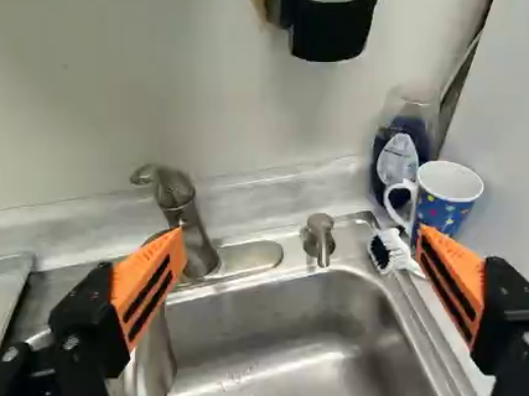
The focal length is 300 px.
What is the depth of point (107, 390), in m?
0.090
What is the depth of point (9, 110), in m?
0.365
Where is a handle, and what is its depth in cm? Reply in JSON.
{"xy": [408, 185], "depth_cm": 43.4}
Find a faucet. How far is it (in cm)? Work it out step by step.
Position in the image: (317, 236)
Edge pixels: (316, 213), (319, 266)
Size in the image = √((319 − 316)² + (266 − 213)²) = 53 px
Actual size ≈ 8.6 cm
Depth = focal length × actual size ÷ size in the image = 300 × 8.6 ÷ 53 = 48.7 cm
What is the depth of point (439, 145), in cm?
50.1
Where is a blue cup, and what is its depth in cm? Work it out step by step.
Position in the image: (444, 191)
Edge pixels: (400, 225), (477, 174)
Size in the image = √((477 − 400)² + (225 − 174)²) = 92 px
Actual size ≈ 13.6 cm
Depth = focal length × actual size ÷ size in the image = 300 × 13.6 ÷ 92 = 44.3 cm
